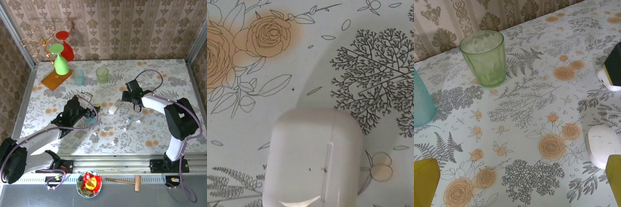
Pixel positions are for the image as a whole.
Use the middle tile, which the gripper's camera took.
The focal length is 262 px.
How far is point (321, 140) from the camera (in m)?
0.119
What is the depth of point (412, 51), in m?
0.141
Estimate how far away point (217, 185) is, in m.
0.143
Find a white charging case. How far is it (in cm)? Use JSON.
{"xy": [312, 171], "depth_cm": 11.7}
